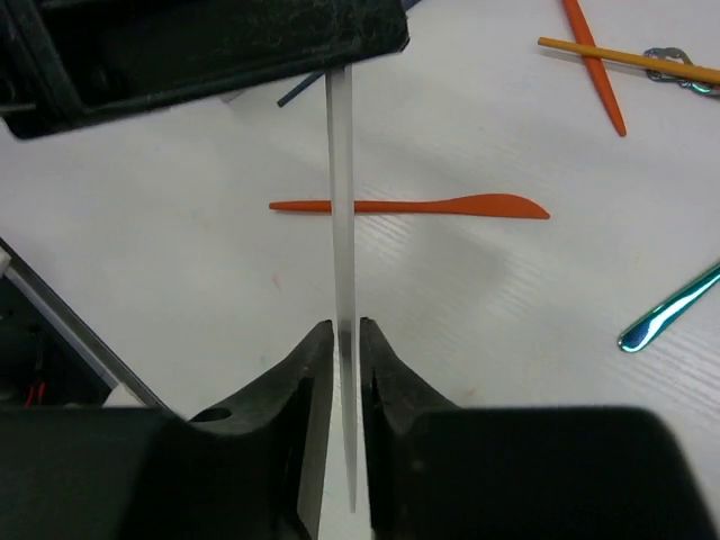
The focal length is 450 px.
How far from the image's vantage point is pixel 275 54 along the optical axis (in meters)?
0.106

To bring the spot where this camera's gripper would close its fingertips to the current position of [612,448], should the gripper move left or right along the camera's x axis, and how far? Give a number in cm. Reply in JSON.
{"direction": "right", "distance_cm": 2.3}

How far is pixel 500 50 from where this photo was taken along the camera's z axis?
28.5cm

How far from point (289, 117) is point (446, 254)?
0.165m

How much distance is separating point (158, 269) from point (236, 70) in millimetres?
295

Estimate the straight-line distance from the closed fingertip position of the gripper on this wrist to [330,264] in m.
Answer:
0.157

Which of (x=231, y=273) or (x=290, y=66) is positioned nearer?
(x=290, y=66)

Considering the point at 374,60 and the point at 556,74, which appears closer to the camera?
the point at 556,74

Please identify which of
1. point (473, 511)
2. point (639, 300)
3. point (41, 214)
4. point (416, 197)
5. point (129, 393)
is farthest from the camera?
point (41, 214)

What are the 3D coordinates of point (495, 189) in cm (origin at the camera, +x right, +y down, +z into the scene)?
(8.1, -5.1, 26.9)

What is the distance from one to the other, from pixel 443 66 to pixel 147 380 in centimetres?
31.9

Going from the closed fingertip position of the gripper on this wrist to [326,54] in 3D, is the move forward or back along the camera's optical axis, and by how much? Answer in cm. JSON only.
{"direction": "back", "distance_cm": 4.2}

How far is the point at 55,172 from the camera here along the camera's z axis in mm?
442

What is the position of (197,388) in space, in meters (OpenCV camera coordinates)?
(-0.121, 0.085, 0.326)

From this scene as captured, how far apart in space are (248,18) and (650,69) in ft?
0.785

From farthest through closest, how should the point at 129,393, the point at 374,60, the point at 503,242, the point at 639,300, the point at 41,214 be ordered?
the point at 41,214
the point at 129,393
the point at 374,60
the point at 503,242
the point at 639,300

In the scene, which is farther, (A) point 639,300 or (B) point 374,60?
(B) point 374,60

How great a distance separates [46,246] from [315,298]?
303 mm

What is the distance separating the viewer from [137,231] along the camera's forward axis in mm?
381

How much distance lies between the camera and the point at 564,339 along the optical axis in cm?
24.0

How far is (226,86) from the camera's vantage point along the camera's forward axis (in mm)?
107

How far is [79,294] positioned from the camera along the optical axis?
15.51 inches

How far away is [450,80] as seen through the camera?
294 mm

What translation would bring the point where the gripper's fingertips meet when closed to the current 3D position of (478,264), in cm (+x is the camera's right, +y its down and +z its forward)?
(7.5, -2.4, 11.6)

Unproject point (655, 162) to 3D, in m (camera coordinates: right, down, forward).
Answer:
(0.159, -0.060, 0.239)

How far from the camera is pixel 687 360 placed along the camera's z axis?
8.56 inches

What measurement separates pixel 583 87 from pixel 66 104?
0.266 meters
